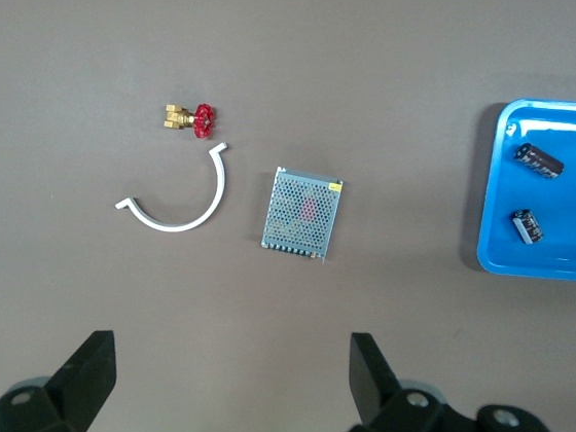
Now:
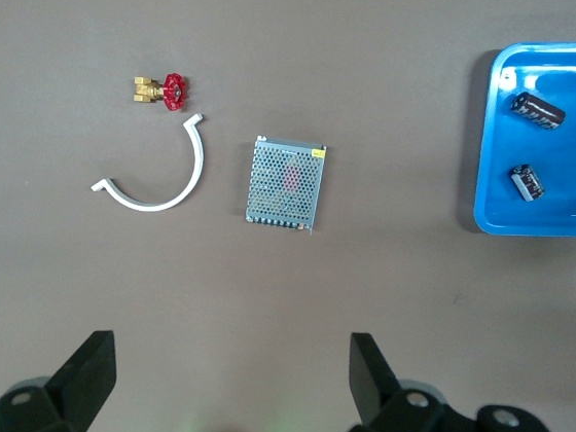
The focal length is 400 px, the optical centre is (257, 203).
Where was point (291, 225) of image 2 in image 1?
[304, 253]
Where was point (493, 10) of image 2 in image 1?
[501, 67]
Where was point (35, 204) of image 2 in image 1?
[58, 217]
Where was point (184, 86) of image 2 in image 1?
[212, 116]
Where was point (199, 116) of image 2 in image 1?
[224, 145]
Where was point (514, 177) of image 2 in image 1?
[516, 220]
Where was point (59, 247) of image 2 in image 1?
[77, 260]
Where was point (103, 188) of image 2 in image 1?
[126, 206]
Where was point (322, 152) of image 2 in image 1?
[338, 186]
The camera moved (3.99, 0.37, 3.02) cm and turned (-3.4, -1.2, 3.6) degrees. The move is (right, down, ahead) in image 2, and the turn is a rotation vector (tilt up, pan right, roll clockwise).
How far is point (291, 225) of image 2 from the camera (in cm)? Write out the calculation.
In image 1: (304, 253)
Lens distortion: small
Without the rotation = (304, 253) rotated by (3.4, 1.2, -3.6) degrees = (315, 226)
Parallax in x = 315 - 291 = 24 px
Pixels from centre = 315 - 257 = 58 px
Depth = (focal length × move right - pixels from centre × move ahead) / parallax = (400 × 3.99 - 58 × 3.02) / 24 = (1596 - 175.16) / 24 = 1420.84 / 24 = 59.2 cm
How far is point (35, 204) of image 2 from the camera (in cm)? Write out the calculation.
In image 1: (58, 217)
Lens distortion: small
Without the rotation = (58, 217) rotated by (3.4, 1.2, -3.6) degrees = (69, 205)
Parallax in x = 69 - 35 = 34 px
Pixels from centre = 69 - 257 = -188 px
Depth = (focal length × move right - pixels from centre × move ahead) / parallax = (400 × 3.99 - (-188) × 3.02) / 34 = (1596 - (-567.76)) / 34 = 2163.76 / 34 = 63.6 cm
